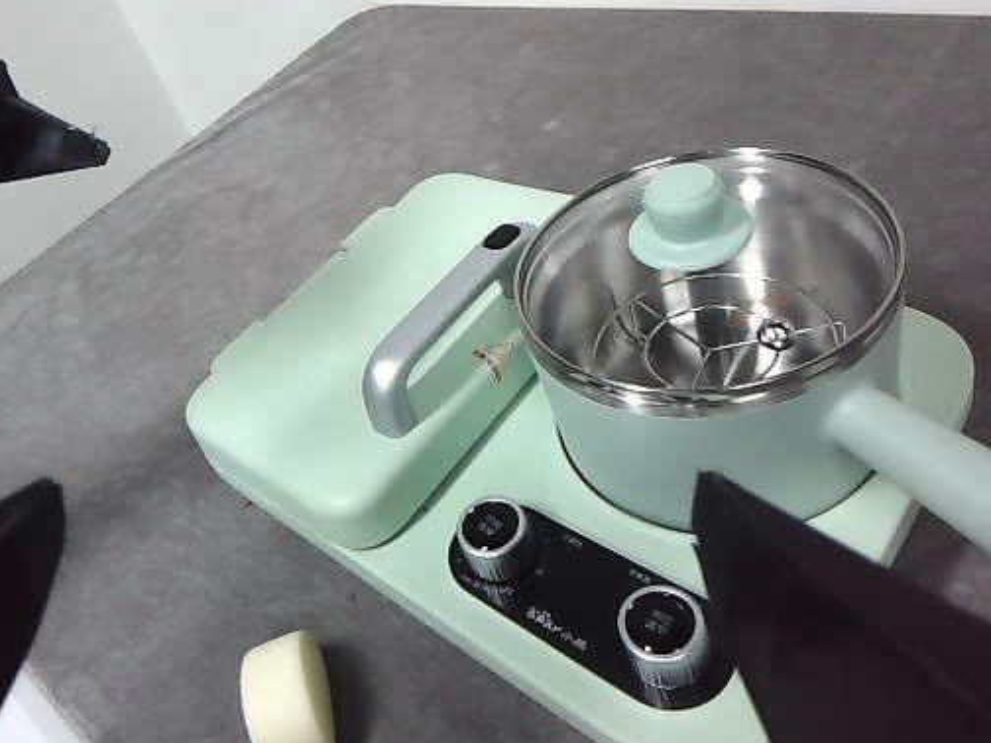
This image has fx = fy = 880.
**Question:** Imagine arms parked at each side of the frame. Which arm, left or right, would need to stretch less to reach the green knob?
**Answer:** right

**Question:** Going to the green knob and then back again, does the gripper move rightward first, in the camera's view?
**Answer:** yes

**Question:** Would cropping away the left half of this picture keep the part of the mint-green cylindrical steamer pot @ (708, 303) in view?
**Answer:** yes

